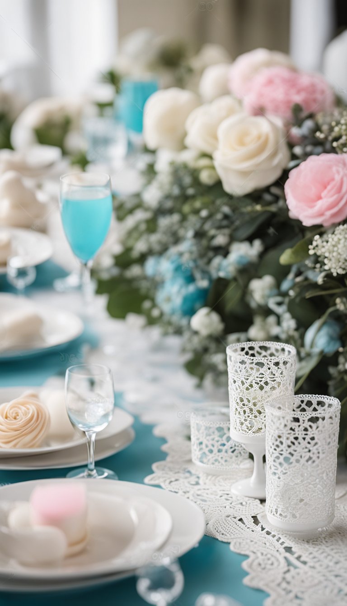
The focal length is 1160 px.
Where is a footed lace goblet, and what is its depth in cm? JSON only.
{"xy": [252, 396], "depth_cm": 111.1}
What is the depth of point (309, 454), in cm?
103.3
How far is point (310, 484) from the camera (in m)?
1.040
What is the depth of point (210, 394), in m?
1.417
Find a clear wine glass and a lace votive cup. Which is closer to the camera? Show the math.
Clear wine glass: pixel (86, 220), depth: about 144.2 cm
Lace votive cup: pixel (301, 461), depth: about 103.4 cm
Compare the depths: 103.4 < 144.2
Closer: lace votive cup
